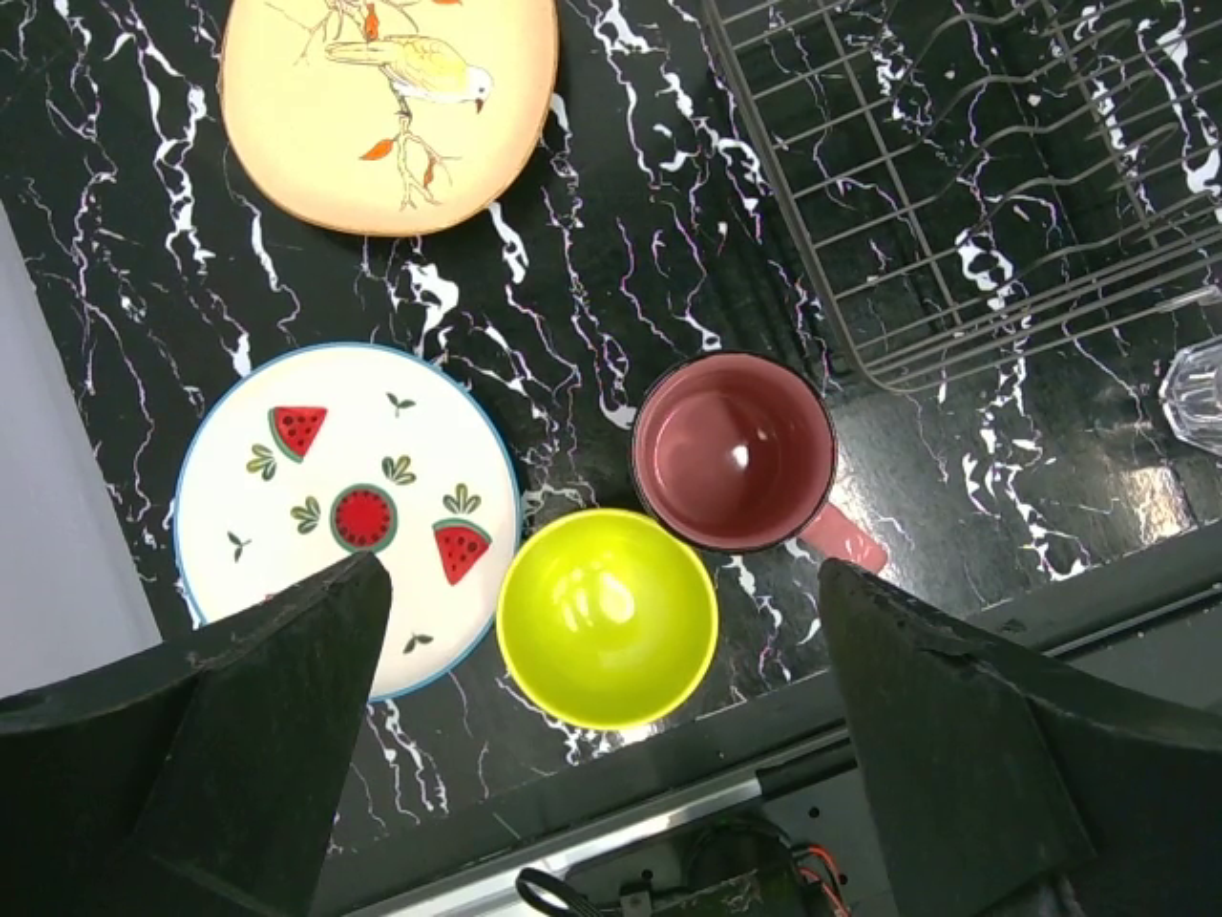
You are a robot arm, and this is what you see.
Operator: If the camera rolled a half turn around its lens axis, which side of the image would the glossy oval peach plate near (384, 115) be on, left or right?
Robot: right
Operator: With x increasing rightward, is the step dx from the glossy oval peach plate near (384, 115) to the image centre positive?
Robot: yes
